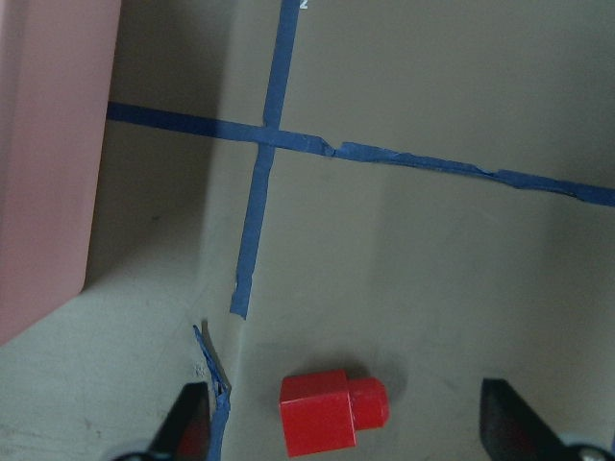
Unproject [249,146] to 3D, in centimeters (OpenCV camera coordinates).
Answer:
(-3.4, -4.7, 25.1)

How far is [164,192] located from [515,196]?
0.199 m

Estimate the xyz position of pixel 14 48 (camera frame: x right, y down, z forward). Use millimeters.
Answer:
(-103, -64, 155)

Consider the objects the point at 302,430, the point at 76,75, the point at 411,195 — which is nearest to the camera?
the point at 76,75

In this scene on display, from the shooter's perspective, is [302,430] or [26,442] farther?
[26,442]

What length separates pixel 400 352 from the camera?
26.1 cm

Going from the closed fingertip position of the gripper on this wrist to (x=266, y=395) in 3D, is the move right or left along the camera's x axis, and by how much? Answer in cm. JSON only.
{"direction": "left", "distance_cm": 3.7}

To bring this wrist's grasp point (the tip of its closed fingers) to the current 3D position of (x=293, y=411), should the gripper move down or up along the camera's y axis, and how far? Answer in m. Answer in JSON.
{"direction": "down", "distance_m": 0.036}

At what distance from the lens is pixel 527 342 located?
0.261 metres

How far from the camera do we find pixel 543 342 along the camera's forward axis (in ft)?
0.856

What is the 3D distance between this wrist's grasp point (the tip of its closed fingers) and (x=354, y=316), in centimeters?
10.0

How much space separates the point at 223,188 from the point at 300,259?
0.195ft

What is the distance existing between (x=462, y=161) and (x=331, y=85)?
0.085 meters

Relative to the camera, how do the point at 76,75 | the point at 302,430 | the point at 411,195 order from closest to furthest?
1. the point at 76,75
2. the point at 302,430
3. the point at 411,195

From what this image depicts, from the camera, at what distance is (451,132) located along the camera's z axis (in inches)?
9.84

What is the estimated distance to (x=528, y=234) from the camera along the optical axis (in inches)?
10.05

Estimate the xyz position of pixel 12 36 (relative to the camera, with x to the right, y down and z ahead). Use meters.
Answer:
(-0.102, -0.067, 0.153)

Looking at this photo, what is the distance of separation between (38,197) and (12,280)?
3.6 cm

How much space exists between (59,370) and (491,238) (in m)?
0.263

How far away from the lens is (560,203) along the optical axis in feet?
0.832

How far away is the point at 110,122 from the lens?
0.818 ft

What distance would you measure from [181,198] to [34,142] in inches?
3.37

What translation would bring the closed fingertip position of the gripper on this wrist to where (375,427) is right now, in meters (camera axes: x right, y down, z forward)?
(0.024, 0.050, 0.082)

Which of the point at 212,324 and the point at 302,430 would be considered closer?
the point at 302,430

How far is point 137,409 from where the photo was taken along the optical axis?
0.264 m

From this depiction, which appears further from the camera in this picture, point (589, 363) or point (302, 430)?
point (589, 363)

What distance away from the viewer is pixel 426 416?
0.265 m
